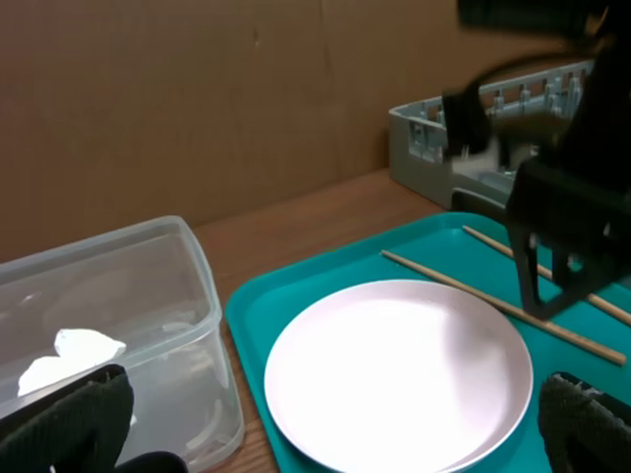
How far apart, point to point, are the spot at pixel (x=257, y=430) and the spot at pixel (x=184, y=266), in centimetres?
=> about 15.6 centimetres
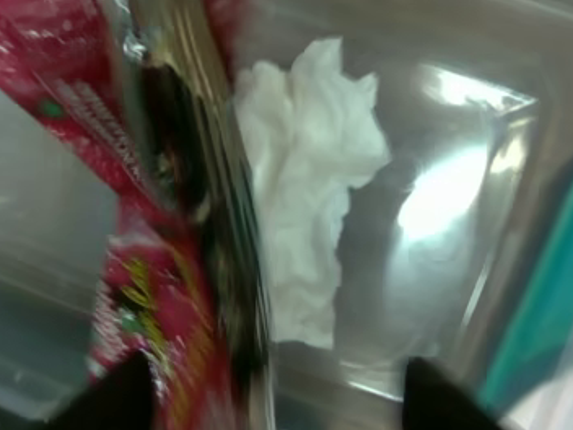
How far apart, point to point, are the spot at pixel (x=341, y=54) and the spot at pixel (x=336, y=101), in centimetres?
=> about 4.5 centimetres
